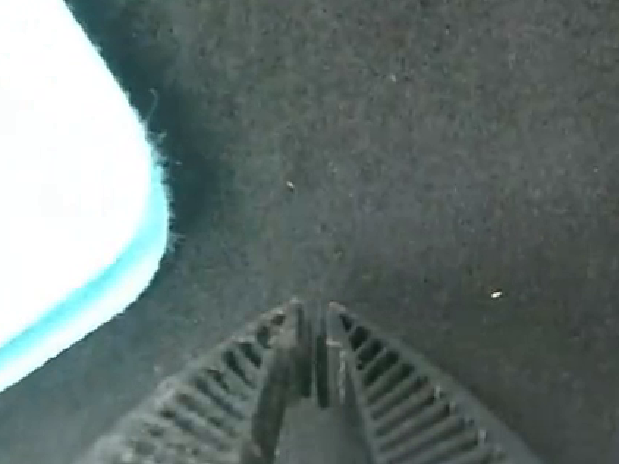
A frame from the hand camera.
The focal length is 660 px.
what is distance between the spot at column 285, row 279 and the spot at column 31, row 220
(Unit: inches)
2.2 inches
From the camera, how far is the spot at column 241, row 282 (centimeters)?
14.4 centimeters
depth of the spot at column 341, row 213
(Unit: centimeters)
14.2 centimeters
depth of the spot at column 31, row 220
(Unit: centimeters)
14.7 centimeters
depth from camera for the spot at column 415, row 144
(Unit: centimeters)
14.1 centimeters
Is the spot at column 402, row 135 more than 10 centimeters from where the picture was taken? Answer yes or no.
yes
